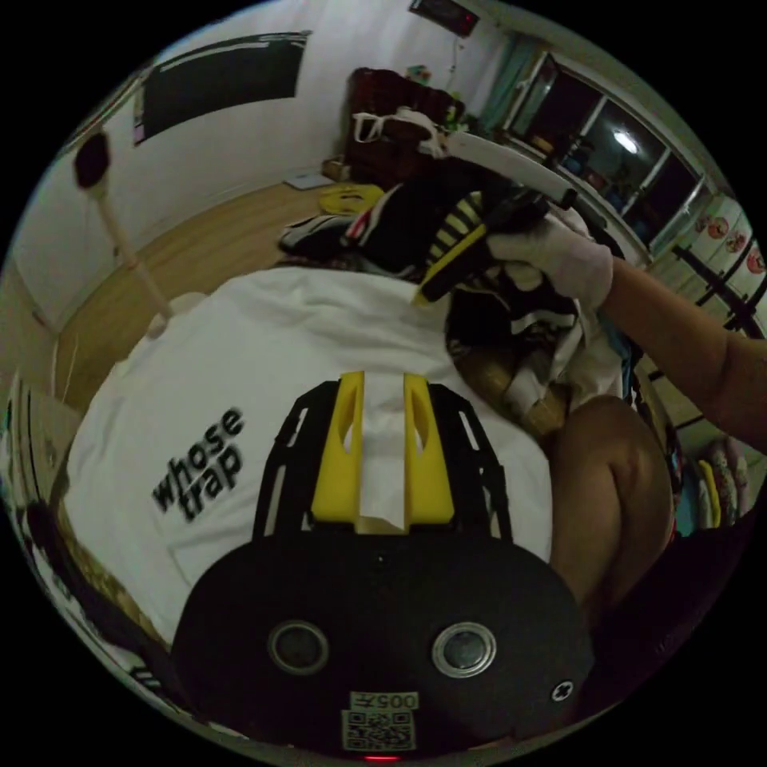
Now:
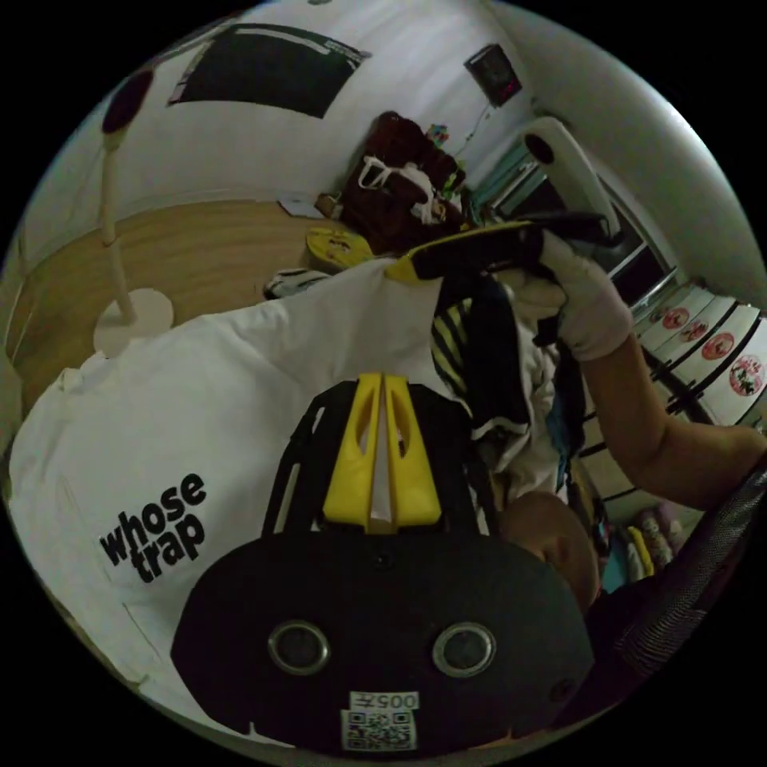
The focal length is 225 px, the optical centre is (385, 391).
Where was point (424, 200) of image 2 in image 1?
[428, 137]
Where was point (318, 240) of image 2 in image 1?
[330, 199]
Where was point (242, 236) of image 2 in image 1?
[258, 222]
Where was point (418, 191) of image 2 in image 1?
[419, 130]
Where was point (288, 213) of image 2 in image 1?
[298, 189]
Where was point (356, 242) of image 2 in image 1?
[368, 191]
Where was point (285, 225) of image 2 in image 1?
[297, 199]
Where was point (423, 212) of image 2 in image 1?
[431, 148]
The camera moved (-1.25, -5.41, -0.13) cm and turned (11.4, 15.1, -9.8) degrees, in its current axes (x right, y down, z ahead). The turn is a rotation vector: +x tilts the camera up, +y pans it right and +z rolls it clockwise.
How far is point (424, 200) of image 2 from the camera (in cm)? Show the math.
In image 1: (428, 137)
Lens distortion: too large to triangulate
Depth by eye ~ 142.5 cm
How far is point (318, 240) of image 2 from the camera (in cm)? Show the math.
In image 1: (330, 199)
Lens distortion: too large to triangulate
Depth by eye ~ 86.9 cm
